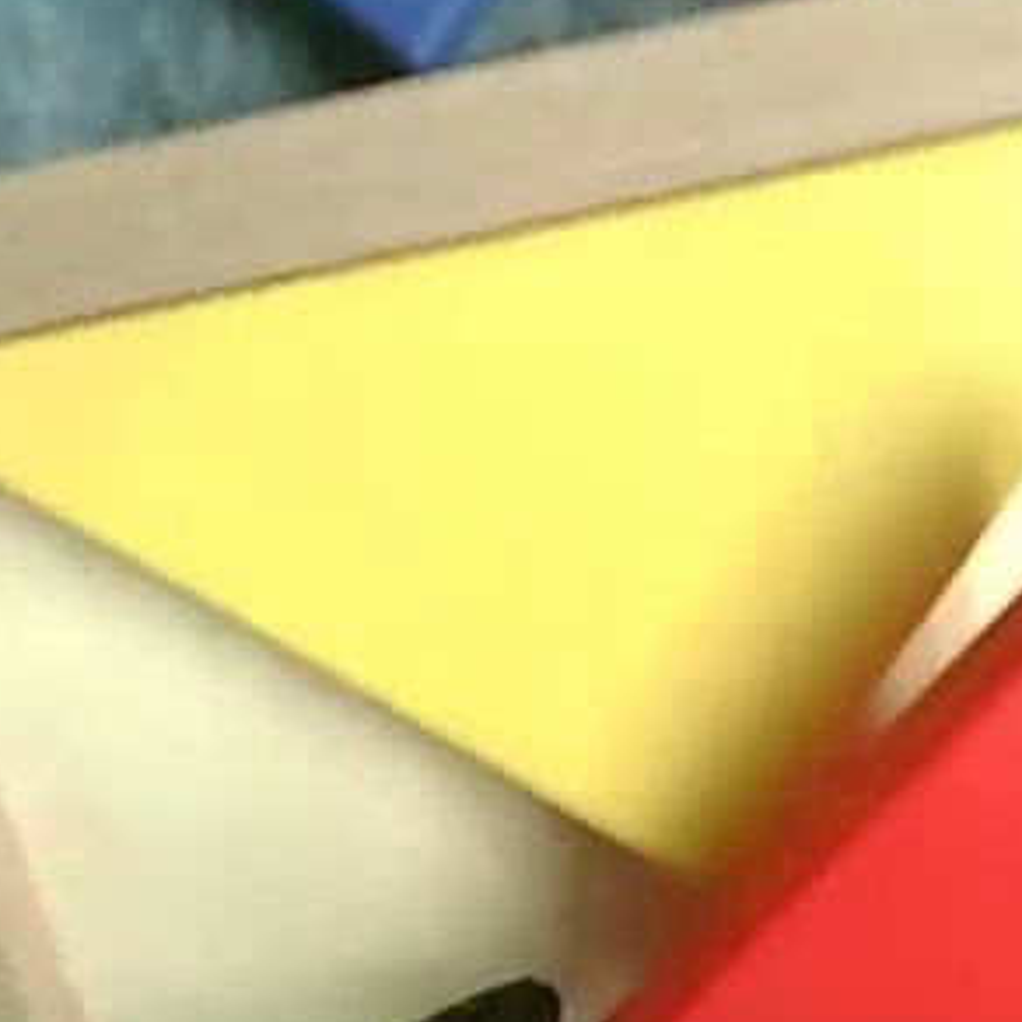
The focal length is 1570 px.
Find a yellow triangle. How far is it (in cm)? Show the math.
Location: (617, 488)
Endpoints: (568, 224), (703, 861)
Size in pixels = √((703 - 568)² + (861 - 224)²) = 651 px
Physical size ≈ 4.6 cm
Distance = focal length · physical size / size in pixels = 1570 · 4.6 / 651 = 11.1 cm
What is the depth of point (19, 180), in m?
0.099
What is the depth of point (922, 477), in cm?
11.3
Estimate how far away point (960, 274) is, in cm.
11.1
